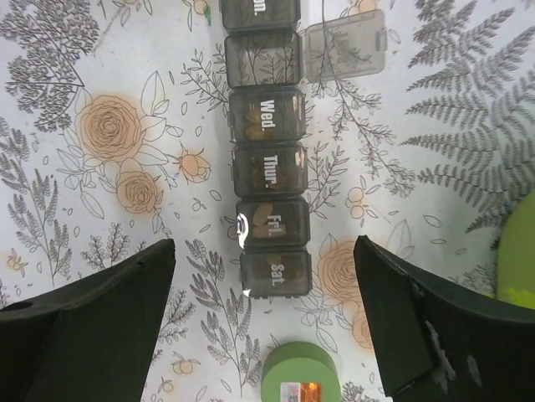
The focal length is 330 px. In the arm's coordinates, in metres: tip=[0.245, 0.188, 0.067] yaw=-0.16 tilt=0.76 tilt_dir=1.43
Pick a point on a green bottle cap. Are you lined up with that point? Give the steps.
Green bottle cap: pixel (298, 363)
Going straight down, the gripper lands at: (267, 233)
Offset right in the picture ~ 0.018 m
Offset up in the picture ~ -0.082 m
Picture right, in the arm's axes = (cos(yaw), sin(yaw)) = (cos(-0.16), sin(-0.16)) = (0.987, -0.159)
Picture up, in the arm's axes = (-sin(yaw), cos(yaw)) = (0.159, 0.987)
Move = offset right * picture right + offset up * picture up = 0.018 * (0.987, -0.159) + (-0.082) * (0.159, 0.987) = (0.005, -0.084) m
New position = tip + move = (0.245, 0.188) + (0.005, -0.084) = (0.250, 0.104) m
Distance to move = sqrt(0.005**2 + (-0.084)**2) = 0.084 m
Lined up (within 0.02 m)? 0.084 >= 0.02, so no
